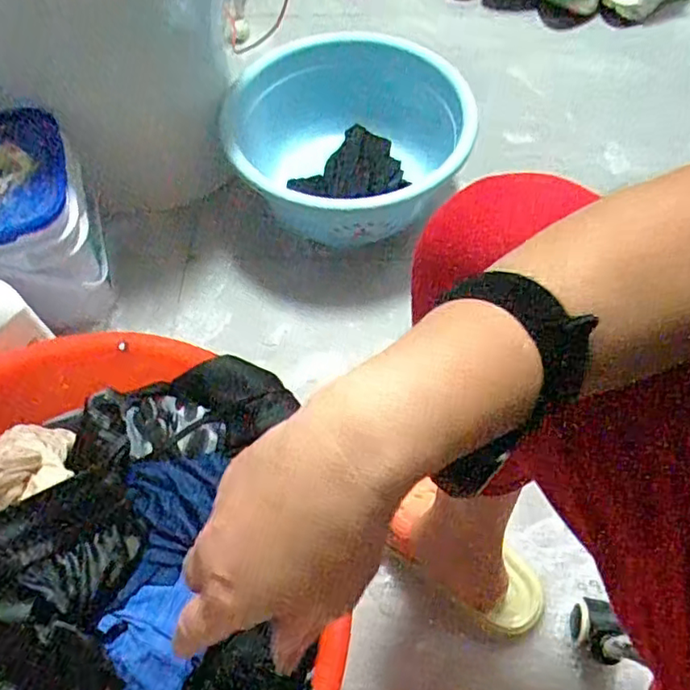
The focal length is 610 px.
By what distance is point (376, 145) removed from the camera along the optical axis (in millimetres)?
1006

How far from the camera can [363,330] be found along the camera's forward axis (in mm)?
848

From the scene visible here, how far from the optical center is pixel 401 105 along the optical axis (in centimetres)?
94.2

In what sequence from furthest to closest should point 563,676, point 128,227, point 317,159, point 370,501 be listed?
point 317,159, point 128,227, point 563,676, point 370,501

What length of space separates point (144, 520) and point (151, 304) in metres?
0.453

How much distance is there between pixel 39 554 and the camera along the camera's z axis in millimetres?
426

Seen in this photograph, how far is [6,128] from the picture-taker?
2.417ft

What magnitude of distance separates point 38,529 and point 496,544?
45.0 centimetres

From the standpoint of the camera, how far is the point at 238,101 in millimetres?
989

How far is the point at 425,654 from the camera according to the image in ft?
2.116

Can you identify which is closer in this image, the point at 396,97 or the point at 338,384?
the point at 338,384

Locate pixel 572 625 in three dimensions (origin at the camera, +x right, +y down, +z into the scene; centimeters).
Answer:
(24.3, 30.0, 65.1)

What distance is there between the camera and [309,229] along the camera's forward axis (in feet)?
2.993

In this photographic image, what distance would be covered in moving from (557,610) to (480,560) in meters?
0.098

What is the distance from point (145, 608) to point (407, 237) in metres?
0.621

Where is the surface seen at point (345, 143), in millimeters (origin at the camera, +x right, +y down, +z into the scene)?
(1, -341, 1030)

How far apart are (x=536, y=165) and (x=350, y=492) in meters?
1.133

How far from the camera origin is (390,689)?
63.4cm

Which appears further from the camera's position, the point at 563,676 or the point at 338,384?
the point at 563,676

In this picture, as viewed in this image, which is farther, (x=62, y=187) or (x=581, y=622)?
(x=62, y=187)

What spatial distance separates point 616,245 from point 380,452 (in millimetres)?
164

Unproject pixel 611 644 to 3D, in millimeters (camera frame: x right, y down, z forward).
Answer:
(258, 290, 589)

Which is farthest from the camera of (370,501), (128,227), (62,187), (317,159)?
(317,159)
